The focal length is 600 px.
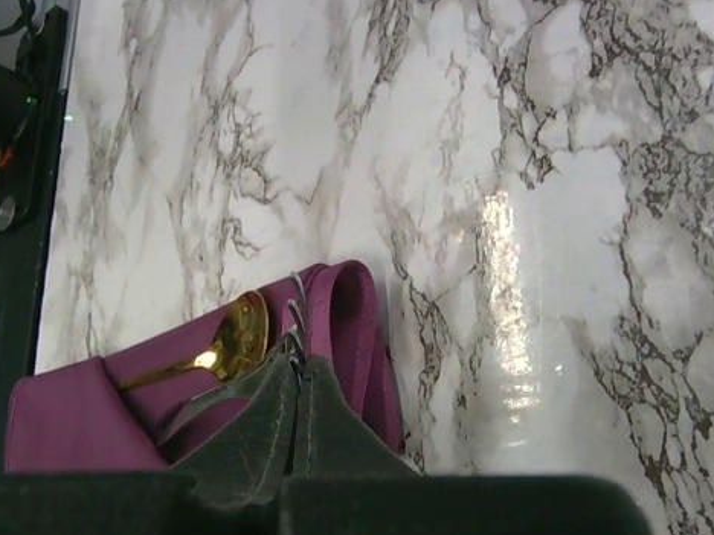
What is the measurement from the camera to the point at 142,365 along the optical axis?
299 mm

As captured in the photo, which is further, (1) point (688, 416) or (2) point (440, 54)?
(2) point (440, 54)

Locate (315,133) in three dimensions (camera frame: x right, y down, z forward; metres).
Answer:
(-0.020, -0.063, 0.283)

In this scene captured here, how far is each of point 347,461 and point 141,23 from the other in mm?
421

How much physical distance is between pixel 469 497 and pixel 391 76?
248mm

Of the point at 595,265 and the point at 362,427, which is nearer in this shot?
the point at 362,427

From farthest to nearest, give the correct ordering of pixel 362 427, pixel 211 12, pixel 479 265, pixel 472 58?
pixel 211 12
pixel 472 58
pixel 479 265
pixel 362 427

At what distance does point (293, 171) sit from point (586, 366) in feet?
0.528

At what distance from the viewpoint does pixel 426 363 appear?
8.56 inches

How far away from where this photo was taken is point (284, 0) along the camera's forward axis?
32.4cm

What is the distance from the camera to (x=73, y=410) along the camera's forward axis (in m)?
0.315

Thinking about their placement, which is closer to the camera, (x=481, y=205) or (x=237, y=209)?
(x=481, y=205)

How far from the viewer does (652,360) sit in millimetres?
174

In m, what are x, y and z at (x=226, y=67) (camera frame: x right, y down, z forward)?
(-0.074, -0.113, 0.341)

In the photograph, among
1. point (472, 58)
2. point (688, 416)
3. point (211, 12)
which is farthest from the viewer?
point (211, 12)

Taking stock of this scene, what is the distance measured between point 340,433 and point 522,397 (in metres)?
0.115

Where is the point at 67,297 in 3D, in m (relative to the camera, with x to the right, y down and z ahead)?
(-0.194, 0.020, 0.391)

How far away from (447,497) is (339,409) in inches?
2.96

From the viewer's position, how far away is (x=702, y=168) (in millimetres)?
179

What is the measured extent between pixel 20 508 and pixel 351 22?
0.287 m

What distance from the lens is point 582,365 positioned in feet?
0.608

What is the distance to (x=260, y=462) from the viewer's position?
82 mm

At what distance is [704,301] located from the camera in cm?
17.0
